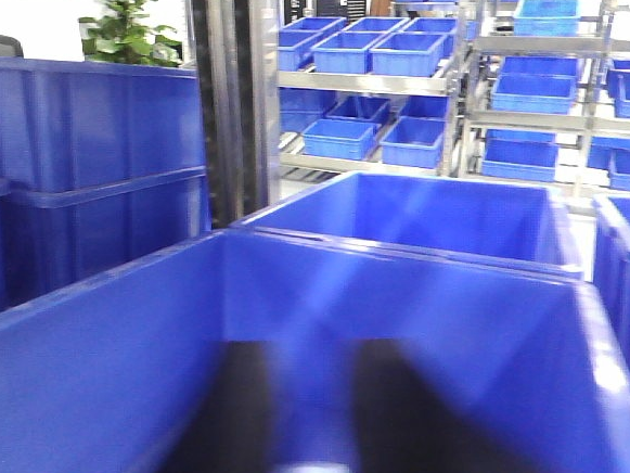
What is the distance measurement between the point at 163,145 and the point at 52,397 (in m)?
0.485

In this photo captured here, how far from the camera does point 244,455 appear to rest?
3.07 inches

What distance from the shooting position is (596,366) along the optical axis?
0.325 meters

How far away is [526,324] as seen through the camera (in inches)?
18.88

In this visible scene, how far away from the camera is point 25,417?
13.78 inches

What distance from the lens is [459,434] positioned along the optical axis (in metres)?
0.084

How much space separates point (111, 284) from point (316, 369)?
26.0 cm

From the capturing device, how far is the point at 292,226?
2.357 ft

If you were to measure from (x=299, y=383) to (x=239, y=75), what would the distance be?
0.451 metres

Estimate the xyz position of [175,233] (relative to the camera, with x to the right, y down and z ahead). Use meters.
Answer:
(-0.223, -0.004, 0.852)

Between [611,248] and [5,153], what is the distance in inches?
29.45

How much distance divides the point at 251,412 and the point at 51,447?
13.91 inches

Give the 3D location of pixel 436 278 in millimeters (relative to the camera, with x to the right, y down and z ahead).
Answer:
(113, 39, 503)

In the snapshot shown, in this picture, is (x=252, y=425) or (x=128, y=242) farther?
(x=128, y=242)

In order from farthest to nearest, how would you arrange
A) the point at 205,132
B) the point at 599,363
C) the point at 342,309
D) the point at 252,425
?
the point at 205,132
the point at 342,309
the point at 599,363
the point at 252,425

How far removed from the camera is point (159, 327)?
47.2cm

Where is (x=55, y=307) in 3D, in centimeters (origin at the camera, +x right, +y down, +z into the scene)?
(-17.7, 4.9, 36.7)

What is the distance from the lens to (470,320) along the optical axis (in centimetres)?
50.0

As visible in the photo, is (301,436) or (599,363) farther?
(301,436)

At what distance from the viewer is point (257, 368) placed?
101 mm

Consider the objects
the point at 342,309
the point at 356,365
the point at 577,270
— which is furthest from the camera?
the point at 342,309

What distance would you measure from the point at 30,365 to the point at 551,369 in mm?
396

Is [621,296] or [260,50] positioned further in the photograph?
[260,50]
